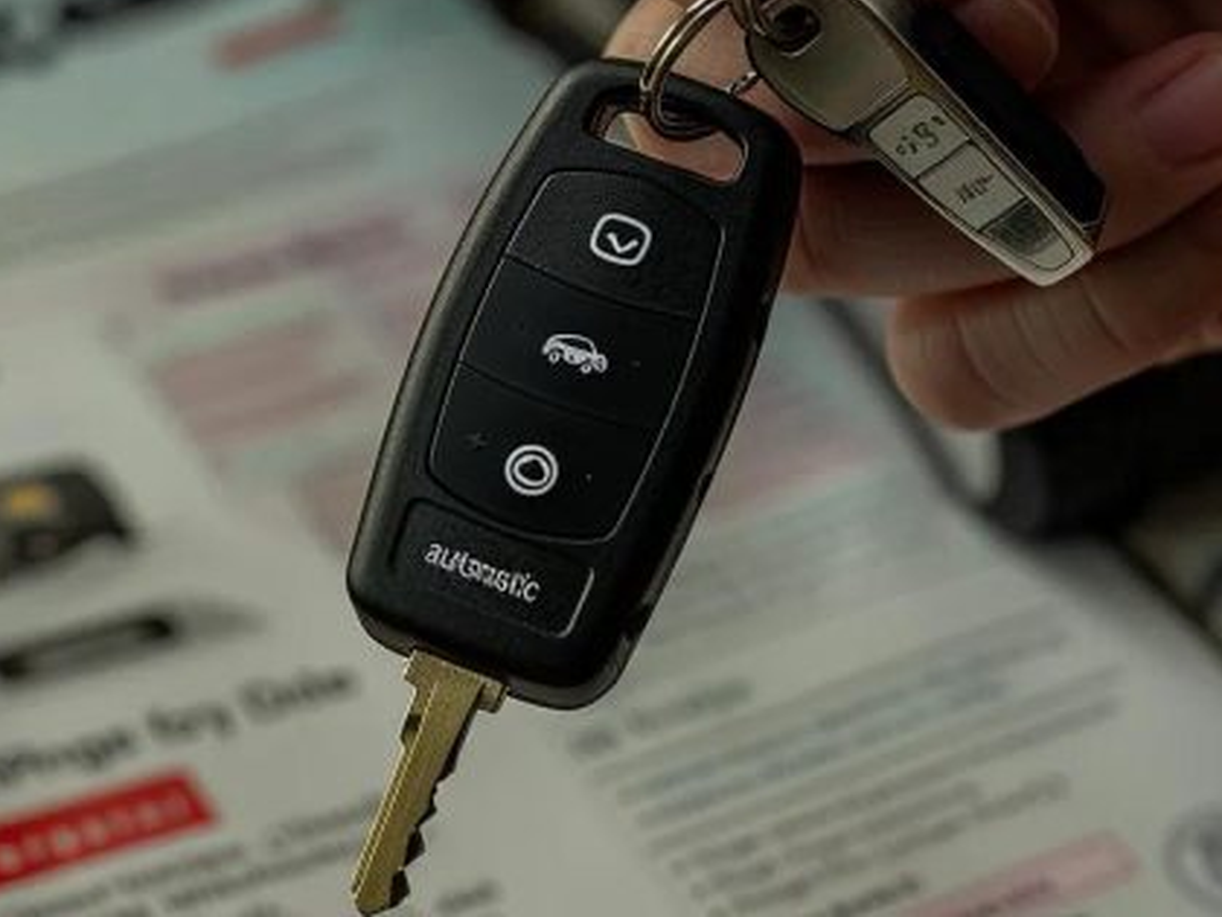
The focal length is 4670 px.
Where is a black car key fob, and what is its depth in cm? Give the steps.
Location: (571, 391)
Opposite edges: (464, 665), (696, 85)
Apparent span = √((696 − 464)² + (665 − 85)²) = 625 px
Physical span ≈ 7.0 cm
Depth = focal length × physical span ÷ apparent span = 4670 × 7.0 ÷ 625 = 52.3 cm
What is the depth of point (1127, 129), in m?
0.58
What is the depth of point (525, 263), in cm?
53.2
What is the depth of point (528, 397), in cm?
52.6
